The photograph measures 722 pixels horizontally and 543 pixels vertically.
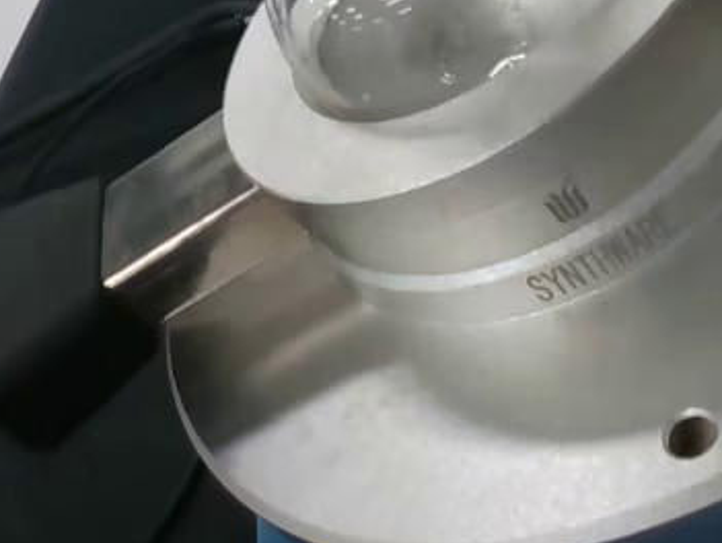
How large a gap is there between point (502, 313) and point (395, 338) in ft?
0.059

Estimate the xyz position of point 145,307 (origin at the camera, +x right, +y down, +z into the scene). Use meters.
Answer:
(-0.032, 0.005, 0.186)

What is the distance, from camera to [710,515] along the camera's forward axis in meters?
0.137

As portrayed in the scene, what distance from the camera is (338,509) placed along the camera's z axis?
0.161 meters

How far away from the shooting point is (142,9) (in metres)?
0.526

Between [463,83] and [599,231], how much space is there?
0.95 inches

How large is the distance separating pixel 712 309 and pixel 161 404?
23.4 cm

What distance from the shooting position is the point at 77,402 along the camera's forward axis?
7.36 inches

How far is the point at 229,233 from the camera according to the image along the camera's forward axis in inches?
7.23

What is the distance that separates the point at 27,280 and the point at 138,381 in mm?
183

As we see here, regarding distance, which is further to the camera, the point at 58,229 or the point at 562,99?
the point at 58,229

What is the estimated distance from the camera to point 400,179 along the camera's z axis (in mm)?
150

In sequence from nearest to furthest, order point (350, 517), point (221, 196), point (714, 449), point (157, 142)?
point (714, 449) → point (350, 517) → point (221, 196) → point (157, 142)

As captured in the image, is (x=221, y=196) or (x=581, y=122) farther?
(x=221, y=196)

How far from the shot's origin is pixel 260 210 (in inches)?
7.18

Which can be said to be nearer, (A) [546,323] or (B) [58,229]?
(A) [546,323]

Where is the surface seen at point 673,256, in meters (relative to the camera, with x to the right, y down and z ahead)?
(0.038, -0.002, 0.155)

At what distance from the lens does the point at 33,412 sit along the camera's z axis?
0.607 feet

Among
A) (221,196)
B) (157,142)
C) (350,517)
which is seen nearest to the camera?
(350,517)

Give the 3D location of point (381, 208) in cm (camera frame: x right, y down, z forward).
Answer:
(0.3, -0.8, 15.3)

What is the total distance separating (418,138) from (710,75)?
0.113 ft

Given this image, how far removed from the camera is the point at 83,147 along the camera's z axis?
483mm

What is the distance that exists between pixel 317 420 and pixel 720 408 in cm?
5.6
